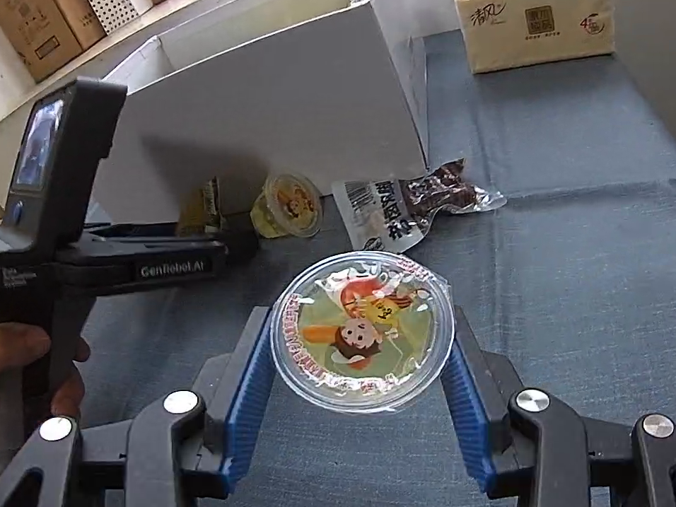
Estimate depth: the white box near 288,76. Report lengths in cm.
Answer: 24.1 centimetres
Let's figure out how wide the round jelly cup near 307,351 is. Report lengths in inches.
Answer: 1.9 inches
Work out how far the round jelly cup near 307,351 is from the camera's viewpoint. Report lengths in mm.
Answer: 106 millimetres
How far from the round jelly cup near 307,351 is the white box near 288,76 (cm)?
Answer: 17.7 centimetres
